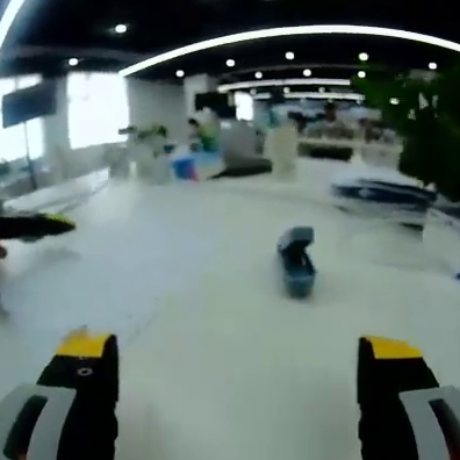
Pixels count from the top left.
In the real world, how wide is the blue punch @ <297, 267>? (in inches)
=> around 1.0in
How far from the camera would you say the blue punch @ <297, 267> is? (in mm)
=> around 205mm
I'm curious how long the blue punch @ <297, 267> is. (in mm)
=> around 57mm
